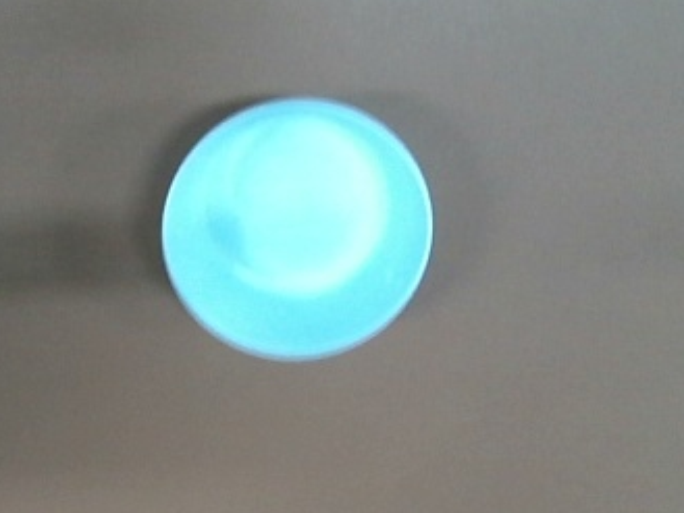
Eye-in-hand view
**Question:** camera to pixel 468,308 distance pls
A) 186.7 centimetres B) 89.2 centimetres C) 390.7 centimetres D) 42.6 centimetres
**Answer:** D)

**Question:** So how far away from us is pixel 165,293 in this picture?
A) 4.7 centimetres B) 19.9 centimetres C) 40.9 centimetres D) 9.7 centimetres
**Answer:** C)

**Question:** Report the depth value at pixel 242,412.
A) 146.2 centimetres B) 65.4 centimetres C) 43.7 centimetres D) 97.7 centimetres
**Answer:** C)

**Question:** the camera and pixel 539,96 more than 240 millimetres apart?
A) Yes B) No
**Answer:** A)

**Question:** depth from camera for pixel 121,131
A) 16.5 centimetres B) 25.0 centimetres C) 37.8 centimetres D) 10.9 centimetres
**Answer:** C)

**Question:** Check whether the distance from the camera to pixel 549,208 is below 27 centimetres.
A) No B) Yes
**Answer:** A)

